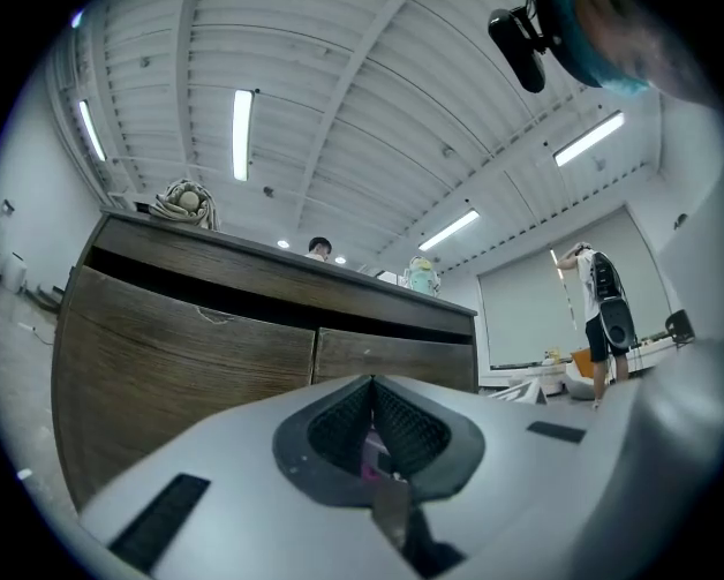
### camera to the point at (462, 200) distance pls
A: 1.6 feet B: 7.2 feet C: 15.2 feet D: 3.4 feet
B

### camera to the point at (311, 133) distance pls
A: 9.9 feet B: 2.8 feet C: 5.3 feet
C

### camera to the point at (449, 220) distance pls
A: 2.9 feet B: 1.7 feet C: 8.7 feet D: 5.0 feet
C

### camera to the point at (485, 179) distance pls
A: 10.9 feet B: 5.8 feet
B

### camera to the point at (429, 314) distance pls
A: 1.9 feet B: 1.1 feet
B

### camera to the point at (316, 281) distance pls
A: 0.8 feet B: 0.1 feet C: 0.4 feet D: 0.2 feet
A

### Tell me if the point at (386, 356) is beyond 0.4 feet from the camera.
A: Yes B: No
A

### Determine the distance from the point at (429, 314) to the point at (386, 356).
A: 0.4 feet B: 2.8 feet C: 0.8 feet D: 1.5 feet
A

